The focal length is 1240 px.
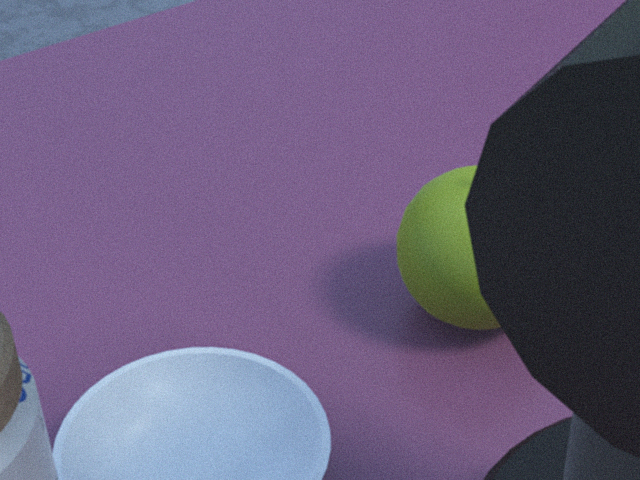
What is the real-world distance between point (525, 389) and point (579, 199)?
232mm

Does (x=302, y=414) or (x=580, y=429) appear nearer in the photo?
(x=580, y=429)

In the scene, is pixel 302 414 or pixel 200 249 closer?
pixel 302 414

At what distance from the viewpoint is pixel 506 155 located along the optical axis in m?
0.245

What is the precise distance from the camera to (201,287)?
511 mm

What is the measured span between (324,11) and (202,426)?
0.318m

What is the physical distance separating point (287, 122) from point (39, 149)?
0.393 feet

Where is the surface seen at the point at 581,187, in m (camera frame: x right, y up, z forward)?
(0.050, 0.010, 0.237)

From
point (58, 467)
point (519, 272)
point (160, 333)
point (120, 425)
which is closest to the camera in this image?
point (519, 272)

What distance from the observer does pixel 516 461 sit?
0.389 metres

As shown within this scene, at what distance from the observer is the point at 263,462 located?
1.415 ft

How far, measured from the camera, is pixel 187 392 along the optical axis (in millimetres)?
448

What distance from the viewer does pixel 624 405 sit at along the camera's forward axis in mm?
262

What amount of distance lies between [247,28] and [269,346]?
0.252 meters

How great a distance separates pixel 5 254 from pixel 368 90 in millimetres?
203

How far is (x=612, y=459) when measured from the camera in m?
0.303

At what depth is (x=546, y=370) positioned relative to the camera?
270 mm

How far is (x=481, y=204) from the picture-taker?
25.6cm

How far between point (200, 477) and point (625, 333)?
21.4 cm

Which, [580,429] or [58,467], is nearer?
[580,429]

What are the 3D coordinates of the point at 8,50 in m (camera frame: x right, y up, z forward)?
(-0.543, 0.330, 2.160)

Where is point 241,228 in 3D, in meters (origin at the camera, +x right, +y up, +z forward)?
(-0.034, 0.005, 0.541)

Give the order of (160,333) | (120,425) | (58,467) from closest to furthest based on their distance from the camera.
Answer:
(58,467) < (120,425) < (160,333)
